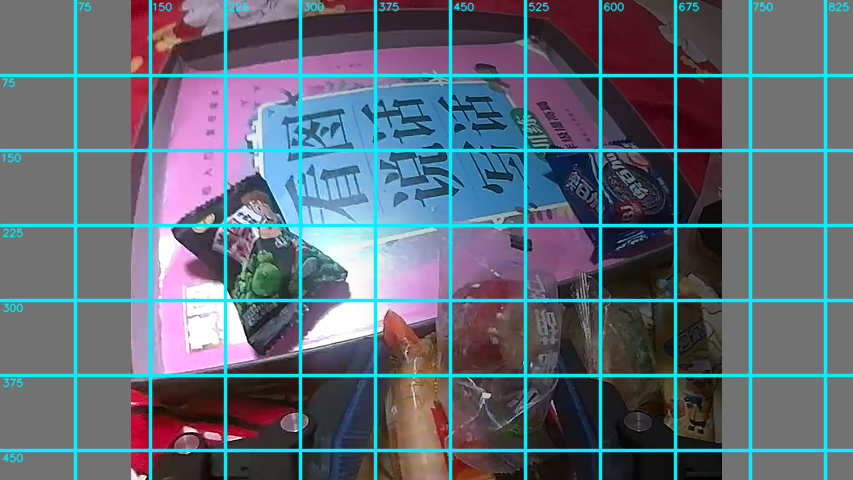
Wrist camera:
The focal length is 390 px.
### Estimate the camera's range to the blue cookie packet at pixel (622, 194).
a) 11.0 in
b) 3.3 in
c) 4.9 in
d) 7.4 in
d

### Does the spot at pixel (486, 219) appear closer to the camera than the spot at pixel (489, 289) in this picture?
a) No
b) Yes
a

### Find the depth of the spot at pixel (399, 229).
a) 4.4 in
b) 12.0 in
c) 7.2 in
c

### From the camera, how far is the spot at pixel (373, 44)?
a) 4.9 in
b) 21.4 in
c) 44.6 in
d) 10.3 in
d

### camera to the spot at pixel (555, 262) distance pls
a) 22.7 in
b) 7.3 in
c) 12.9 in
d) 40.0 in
b

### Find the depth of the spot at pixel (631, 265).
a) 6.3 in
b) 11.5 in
a

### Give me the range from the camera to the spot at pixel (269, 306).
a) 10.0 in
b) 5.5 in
b

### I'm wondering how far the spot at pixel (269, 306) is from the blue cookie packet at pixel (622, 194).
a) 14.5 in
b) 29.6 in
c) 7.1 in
c

